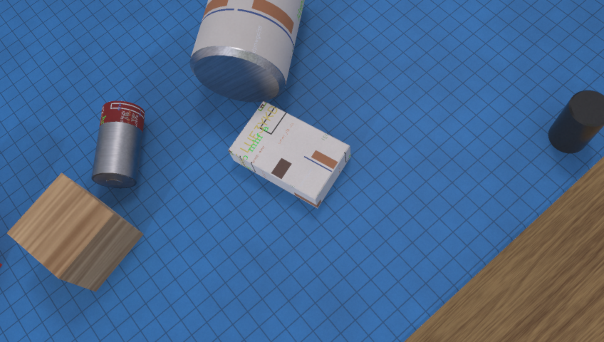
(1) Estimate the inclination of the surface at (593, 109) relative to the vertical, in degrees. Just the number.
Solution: 90
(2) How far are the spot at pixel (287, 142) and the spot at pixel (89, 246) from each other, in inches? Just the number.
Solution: 6.1
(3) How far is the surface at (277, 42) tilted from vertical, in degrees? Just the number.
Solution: 34
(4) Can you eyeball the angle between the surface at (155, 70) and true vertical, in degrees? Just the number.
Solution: 90
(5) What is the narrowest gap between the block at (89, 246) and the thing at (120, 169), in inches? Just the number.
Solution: 0.3
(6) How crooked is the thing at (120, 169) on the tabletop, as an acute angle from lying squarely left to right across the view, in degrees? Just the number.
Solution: 90
